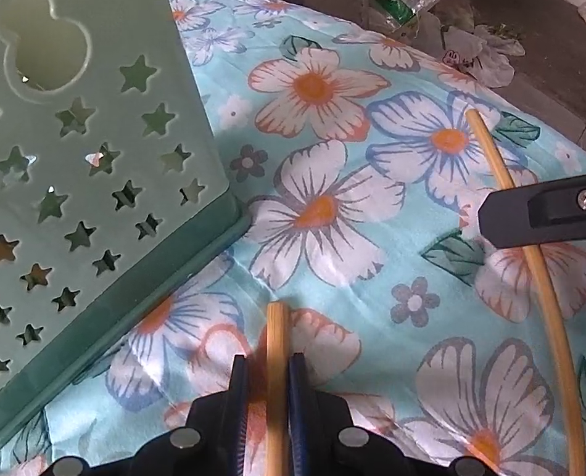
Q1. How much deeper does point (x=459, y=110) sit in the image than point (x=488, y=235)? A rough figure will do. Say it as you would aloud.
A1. five centimetres

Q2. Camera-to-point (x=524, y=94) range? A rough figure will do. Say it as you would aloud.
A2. ninety-four centimetres

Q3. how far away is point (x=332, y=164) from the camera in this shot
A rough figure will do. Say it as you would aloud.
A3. sixteen centimetres

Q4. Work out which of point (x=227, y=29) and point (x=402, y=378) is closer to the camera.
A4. point (x=402, y=378)

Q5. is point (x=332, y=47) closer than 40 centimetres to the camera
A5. yes

